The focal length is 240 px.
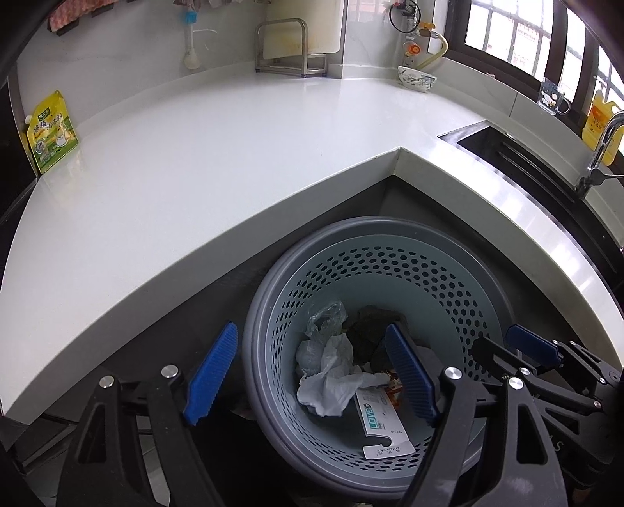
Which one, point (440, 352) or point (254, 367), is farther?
point (440, 352)

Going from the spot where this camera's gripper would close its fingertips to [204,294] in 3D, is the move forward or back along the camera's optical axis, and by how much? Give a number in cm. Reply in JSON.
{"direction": "forward", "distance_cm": 3.6}

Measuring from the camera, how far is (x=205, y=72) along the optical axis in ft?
1.463

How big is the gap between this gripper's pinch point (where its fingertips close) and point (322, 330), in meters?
0.221

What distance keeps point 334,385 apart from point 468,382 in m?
0.246

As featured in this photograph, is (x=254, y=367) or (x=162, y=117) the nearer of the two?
(x=254, y=367)

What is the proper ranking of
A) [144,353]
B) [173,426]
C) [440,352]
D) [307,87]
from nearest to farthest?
[173,426] → [144,353] → [440,352] → [307,87]

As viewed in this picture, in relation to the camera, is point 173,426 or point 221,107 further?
point 221,107

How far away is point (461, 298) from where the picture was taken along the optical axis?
0.249m

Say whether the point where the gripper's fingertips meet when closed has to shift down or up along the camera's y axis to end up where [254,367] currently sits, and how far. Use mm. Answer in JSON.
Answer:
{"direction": "down", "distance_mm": 39}

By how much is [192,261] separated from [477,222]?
0.831ft

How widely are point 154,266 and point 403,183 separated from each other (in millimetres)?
275

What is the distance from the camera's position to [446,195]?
214 millimetres

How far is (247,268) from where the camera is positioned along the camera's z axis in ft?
0.633

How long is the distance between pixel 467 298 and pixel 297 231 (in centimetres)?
21.3

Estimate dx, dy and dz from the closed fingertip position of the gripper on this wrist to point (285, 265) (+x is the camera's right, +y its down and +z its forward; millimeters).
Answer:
(-23, -31, 73)

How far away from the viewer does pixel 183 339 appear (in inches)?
6.71

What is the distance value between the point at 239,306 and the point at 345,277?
0.472ft

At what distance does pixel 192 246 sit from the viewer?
0.128m

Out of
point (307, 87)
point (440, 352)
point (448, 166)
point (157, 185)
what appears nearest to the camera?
point (157, 185)

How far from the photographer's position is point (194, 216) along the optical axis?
0.143 meters

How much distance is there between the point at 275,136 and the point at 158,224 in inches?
5.73

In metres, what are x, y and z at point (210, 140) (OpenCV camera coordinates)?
(-0.109, -0.130, 0.215)

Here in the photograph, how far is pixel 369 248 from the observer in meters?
0.267

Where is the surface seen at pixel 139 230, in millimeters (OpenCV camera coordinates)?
(-121, -22, 134)

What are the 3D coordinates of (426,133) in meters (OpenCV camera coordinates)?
(0.154, -0.173, 0.263)

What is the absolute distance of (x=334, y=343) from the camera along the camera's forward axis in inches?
12.87
